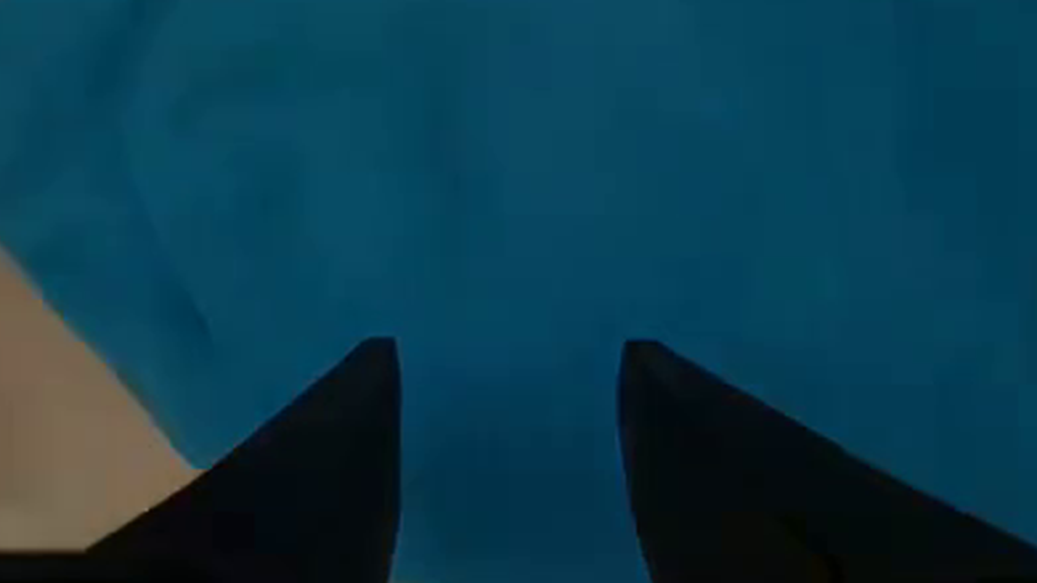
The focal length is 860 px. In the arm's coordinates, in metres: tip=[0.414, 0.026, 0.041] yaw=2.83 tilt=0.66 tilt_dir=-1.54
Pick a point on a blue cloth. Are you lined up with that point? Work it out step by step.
Blue cloth: at (515, 56)
Going straight down, the gripper lands at: (542, 395)
Offset right in the picture ~ -0.002 m
Offset up in the picture ~ 0.061 m
Picture right, in the arm's axes = (cos(yaw), sin(yaw)) = (cos(2.83), sin(2.83)) = (-0.952, 0.307)
Picture up, in the arm's axes = (-sin(yaw), cos(yaw)) = (-0.307, -0.952)
Move = offset right * picture right + offset up * picture up = -0.002 * (-0.952, 0.307) + 0.061 * (-0.307, -0.952) = (-0.017, -0.059) m
Target = tip + move = (0.414, 0.026) + (-0.017, -0.059) = (0.397, -0.033) m
Distance to move = sqrt((-0.017)**2 + (-0.059)**2) = 0.061 m
Lined up (within 0.02 m)? 0.061 >= 0.02, so no
